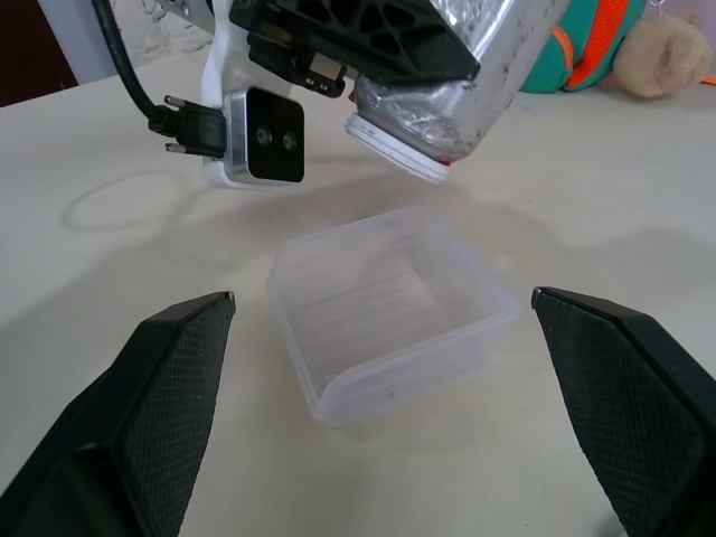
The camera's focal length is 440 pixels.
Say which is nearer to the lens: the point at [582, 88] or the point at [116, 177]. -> The point at [116, 177].
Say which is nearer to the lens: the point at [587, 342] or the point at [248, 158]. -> The point at [587, 342].
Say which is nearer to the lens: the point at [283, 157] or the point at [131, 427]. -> The point at [131, 427].
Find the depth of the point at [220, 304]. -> It's roughly 96 mm from the lens.
